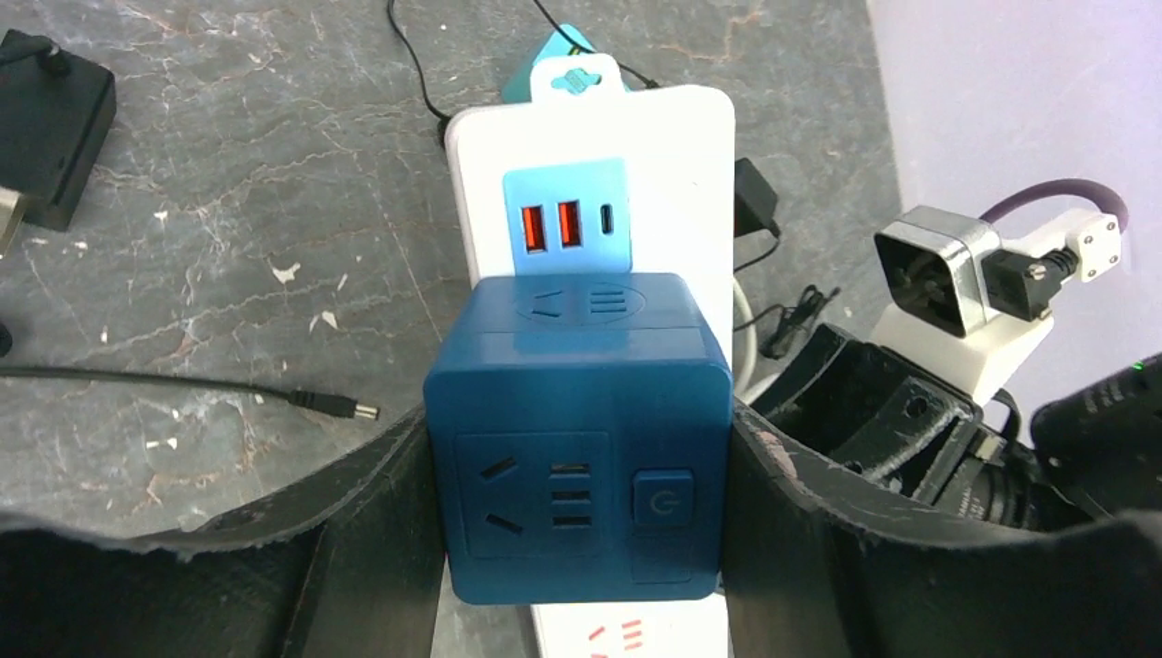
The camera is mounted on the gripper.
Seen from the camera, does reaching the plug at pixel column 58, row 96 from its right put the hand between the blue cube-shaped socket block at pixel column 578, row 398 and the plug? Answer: yes
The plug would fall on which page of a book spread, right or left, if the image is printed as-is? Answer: left
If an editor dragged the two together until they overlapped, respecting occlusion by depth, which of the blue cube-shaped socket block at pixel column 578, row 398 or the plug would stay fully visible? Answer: the blue cube-shaped socket block
